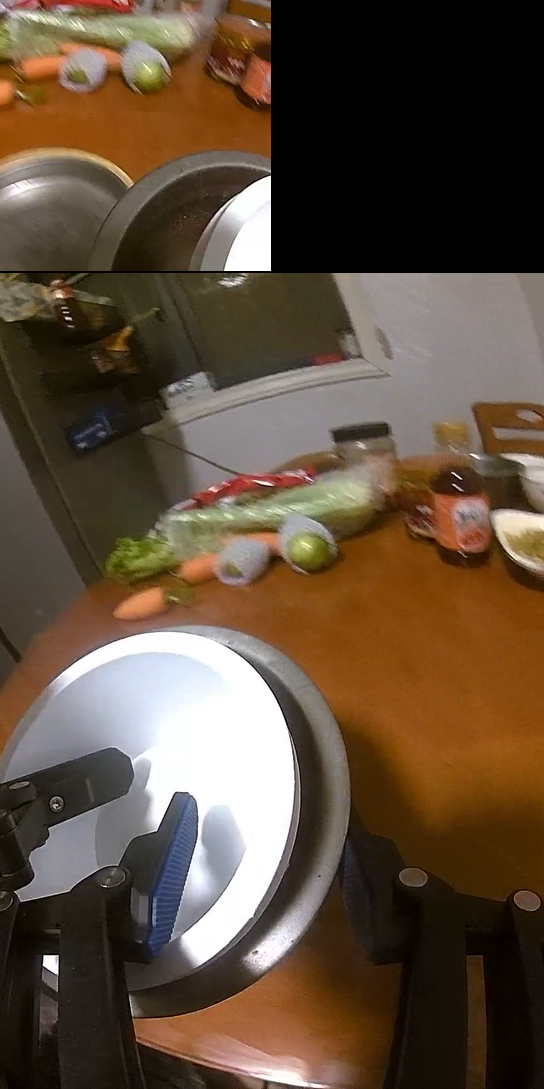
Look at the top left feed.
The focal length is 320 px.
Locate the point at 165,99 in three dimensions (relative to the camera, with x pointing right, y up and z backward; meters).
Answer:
(0.040, 0.050, -0.427)

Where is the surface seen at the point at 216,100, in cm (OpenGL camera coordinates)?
(11.7, 5.4, -45.0)

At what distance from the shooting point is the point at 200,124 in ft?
1.283

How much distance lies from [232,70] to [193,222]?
390 millimetres

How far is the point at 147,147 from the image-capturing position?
339 mm

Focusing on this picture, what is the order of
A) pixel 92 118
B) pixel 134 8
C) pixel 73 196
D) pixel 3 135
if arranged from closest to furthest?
pixel 73 196, pixel 3 135, pixel 92 118, pixel 134 8

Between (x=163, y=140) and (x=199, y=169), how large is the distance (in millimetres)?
225

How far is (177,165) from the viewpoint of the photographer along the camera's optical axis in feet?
0.423

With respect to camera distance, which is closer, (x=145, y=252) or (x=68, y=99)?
(x=145, y=252)

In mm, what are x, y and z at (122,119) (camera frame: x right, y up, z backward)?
(-15, 19, -374)

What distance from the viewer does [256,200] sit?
0.339ft

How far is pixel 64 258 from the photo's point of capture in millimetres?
184

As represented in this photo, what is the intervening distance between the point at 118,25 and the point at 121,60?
0.203 feet

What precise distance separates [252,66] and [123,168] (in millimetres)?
247

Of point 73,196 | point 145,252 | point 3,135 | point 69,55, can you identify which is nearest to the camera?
point 145,252

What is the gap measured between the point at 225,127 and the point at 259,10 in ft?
3.502

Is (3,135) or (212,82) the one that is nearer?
(3,135)

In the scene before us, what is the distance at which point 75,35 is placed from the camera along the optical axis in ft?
1.407

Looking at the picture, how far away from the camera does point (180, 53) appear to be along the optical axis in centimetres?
49.1

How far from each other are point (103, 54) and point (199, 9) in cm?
24.6

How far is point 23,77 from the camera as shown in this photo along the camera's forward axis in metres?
0.405

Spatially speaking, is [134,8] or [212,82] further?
[134,8]

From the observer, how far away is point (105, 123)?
1.191 ft
